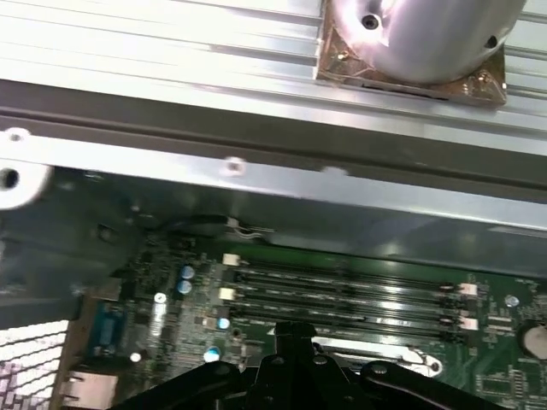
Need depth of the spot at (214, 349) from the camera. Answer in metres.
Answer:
0.204 m
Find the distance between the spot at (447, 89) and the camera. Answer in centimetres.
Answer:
27.4 cm
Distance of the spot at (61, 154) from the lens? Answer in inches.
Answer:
3.0 in
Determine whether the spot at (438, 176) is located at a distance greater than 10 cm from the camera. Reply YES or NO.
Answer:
NO
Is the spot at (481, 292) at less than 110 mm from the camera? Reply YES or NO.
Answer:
NO
